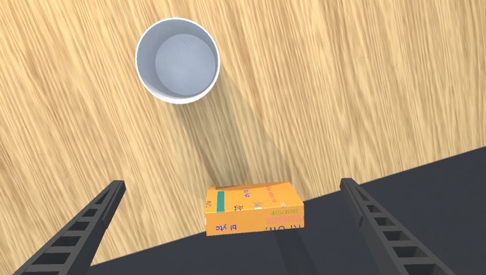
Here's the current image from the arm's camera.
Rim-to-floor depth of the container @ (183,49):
5.1 cm
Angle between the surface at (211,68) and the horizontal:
0°
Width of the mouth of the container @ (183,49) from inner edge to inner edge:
6.9 cm
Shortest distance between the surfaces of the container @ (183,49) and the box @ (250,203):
10.1 cm
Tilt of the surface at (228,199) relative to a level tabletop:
90°
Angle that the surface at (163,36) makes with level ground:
85°
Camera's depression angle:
78°
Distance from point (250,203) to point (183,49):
16.9 cm
